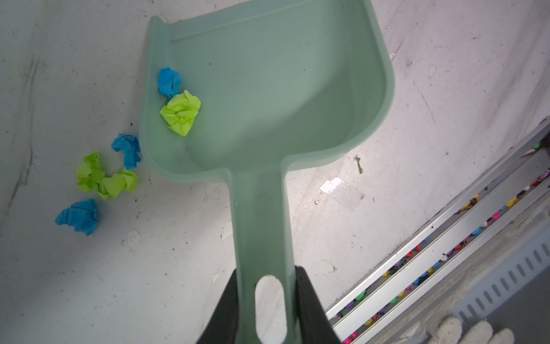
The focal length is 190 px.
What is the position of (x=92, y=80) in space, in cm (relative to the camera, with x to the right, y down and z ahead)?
(-14.1, -6.6, 15.4)

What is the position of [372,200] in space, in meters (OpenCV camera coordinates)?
(0.098, 0.028, 0.185)

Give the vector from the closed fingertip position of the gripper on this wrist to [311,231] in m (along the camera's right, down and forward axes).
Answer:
(0.040, 0.004, 0.091)

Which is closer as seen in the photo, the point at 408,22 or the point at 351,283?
the point at 408,22

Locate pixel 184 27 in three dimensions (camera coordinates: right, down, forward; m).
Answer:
(-0.068, -0.105, 0.152)

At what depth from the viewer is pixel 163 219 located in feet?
0.567

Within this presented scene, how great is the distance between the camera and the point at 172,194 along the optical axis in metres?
0.170

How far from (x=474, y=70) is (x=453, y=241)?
157mm

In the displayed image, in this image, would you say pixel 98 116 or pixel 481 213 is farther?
pixel 481 213

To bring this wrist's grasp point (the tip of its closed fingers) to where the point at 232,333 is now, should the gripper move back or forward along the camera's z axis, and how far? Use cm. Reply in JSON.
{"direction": "back", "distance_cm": 3.7}

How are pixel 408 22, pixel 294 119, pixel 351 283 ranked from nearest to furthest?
1. pixel 294 119
2. pixel 408 22
3. pixel 351 283

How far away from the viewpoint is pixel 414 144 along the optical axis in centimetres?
18.1

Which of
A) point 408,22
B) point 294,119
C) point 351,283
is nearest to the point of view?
point 294,119

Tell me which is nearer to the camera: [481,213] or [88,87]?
[88,87]

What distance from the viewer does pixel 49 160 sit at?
159mm

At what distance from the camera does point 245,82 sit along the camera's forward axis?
0.149 metres

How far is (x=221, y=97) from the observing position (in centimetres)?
14.9

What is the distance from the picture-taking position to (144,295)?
0.182 m

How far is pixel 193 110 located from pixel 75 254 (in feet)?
0.537

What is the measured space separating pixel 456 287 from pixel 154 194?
316 mm

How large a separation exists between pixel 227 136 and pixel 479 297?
308mm

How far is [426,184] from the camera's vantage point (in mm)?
187

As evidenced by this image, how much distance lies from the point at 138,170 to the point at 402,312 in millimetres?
296

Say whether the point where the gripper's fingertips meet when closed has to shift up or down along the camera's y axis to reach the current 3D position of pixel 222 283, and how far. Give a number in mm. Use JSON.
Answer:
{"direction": "down", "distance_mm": 51}

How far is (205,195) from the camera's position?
17.2 cm

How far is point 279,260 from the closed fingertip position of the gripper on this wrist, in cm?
2.6

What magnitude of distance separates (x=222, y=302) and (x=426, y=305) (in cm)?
25.1
